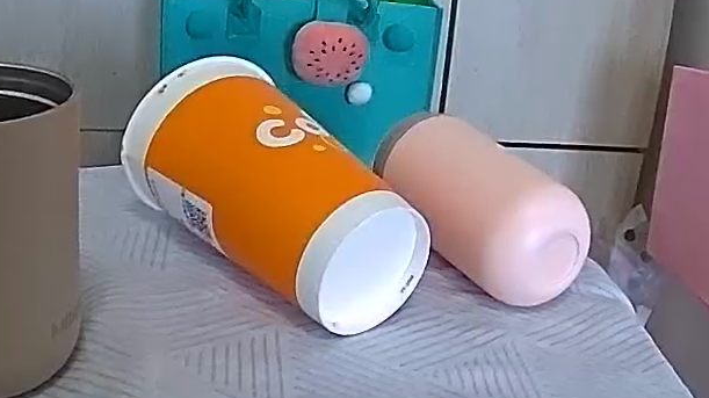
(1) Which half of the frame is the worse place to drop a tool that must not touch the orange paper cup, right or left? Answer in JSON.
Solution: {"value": "left"}
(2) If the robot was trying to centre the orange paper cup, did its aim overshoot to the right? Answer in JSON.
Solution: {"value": "yes"}
